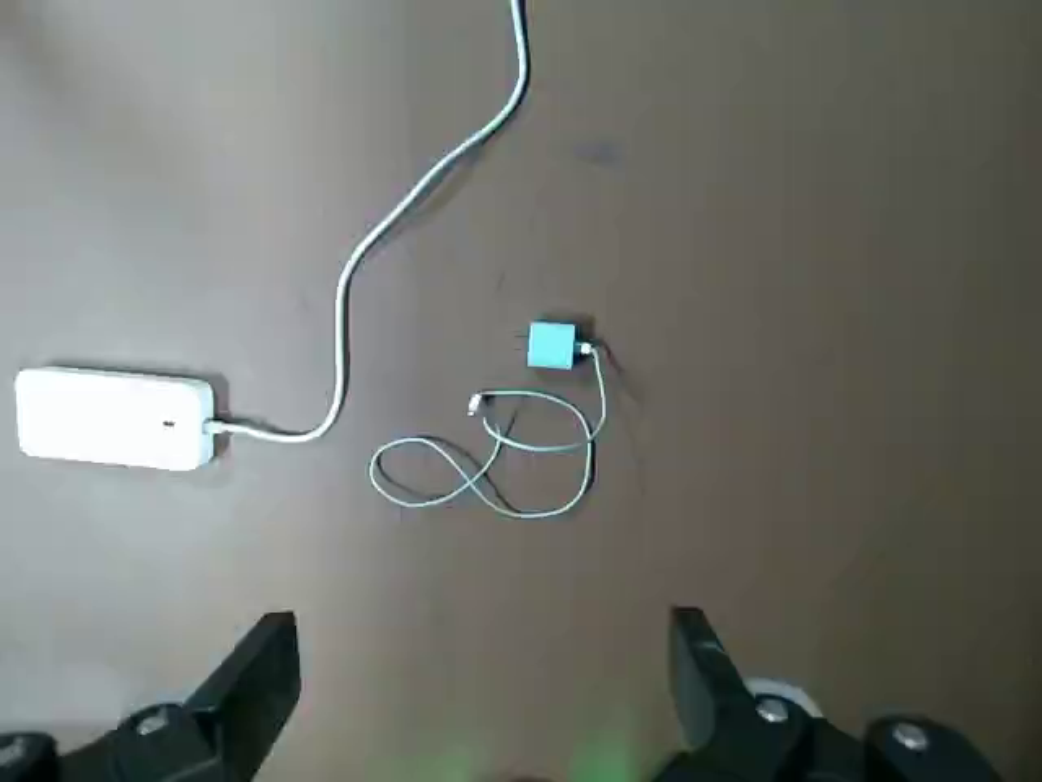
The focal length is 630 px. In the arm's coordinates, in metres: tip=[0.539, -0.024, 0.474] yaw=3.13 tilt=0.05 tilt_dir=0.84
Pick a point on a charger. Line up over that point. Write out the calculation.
Charger: pixel (556, 347)
Going straight down, the gripper lands at: (531, 375)
Error right in the image ≈ 0.024 m
Error up in the image ≈ 0.030 m
Image right, in the arm's axes = (cos(yaw), sin(yaw)) = (cos(3.13), sin(3.13)) = (-1.000, 0.012)
Image up, in the arm's axes = (-sin(yaw), cos(yaw)) = (-0.012, -1.000)
Move = error right · image right + error up · image up = 0.024 · (-1.000, 0.012) + 0.030 · (-0.012, -1.000) = (-0.024, -0.030) m
New position = tip + move = (0.539, -0.024) + (-0.024, -0.030) = (0.515, -0.054) m
Distance to move = √((-0.024)² + (-0.030)²) = 0.038 m
Lined up before the move (within 0.02 m)? 0.038 ≥ 0.02, so no
